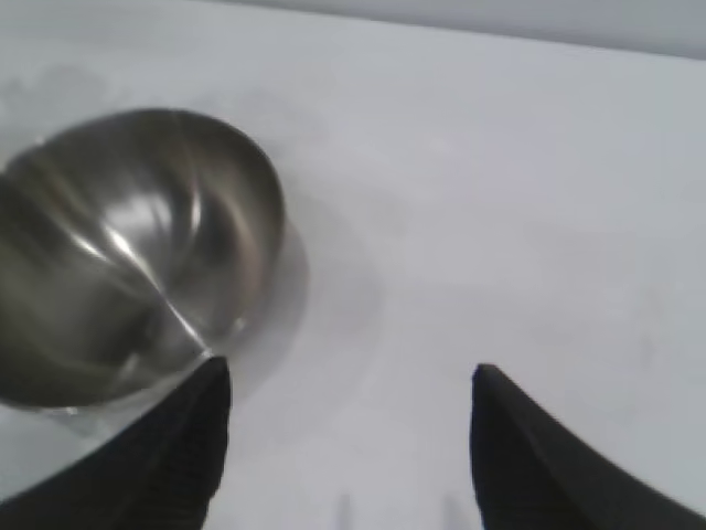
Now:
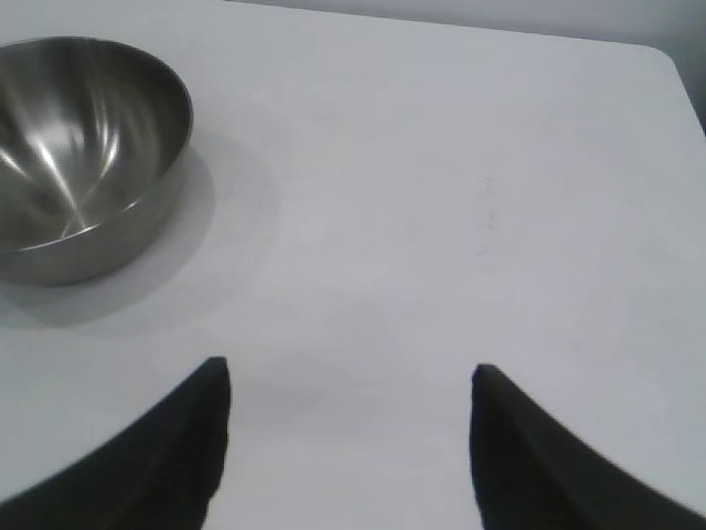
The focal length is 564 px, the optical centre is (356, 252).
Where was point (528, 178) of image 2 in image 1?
[691, 293]
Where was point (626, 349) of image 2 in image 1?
out of view
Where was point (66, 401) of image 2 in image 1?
out of view
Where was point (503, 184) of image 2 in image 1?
[656, 301]
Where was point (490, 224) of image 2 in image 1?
[633, 360]
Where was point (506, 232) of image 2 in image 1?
[655, 374]
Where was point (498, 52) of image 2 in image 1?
[665, 95]
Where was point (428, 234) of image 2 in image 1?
[552, 368]
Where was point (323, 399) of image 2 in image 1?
out of view
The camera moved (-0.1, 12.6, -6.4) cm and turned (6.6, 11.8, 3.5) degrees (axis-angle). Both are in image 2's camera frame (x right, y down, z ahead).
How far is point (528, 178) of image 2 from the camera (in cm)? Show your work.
In image 1: (691, 293)
Lens distortion: small
Without the rotation = (691, 293) rotated by (-6.6, -11.8, -3.5) degrees = (556, 337)
Parallax in y = 337 - 178 = 159 px
Pixels from centre = 337 - 252 = 85 px
Depth = (focal length · move down - pixels from centre · move ahead) / parallax = (564 · 12.6 - 85 · (-6.4)) / 159 = (7106.4 - (-544)) / 159 = 7650.4 / 159 = 48.1 cm
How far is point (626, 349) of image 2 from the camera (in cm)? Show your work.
In image 1: out of view, so can't triangulate
Depth by eye ≈ 38.1 cm
